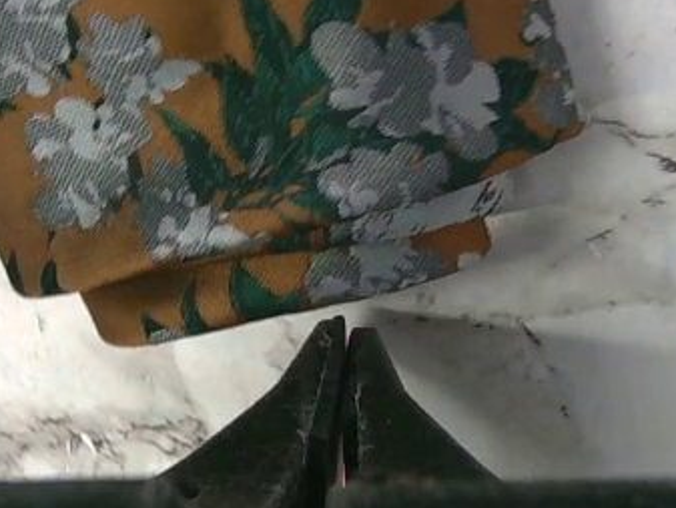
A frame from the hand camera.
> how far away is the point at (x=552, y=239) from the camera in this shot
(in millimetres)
Roughly 130 mm.
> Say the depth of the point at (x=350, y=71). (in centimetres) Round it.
The point at (x=350, y=71) sits about 10 cm away.
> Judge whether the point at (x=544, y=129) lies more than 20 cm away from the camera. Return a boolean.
false
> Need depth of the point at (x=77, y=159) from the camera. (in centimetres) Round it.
That's 11 cm.
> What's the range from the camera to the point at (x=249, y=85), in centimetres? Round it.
Looks like 10 cm.
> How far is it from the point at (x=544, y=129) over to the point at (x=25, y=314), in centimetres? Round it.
About 16 cm.
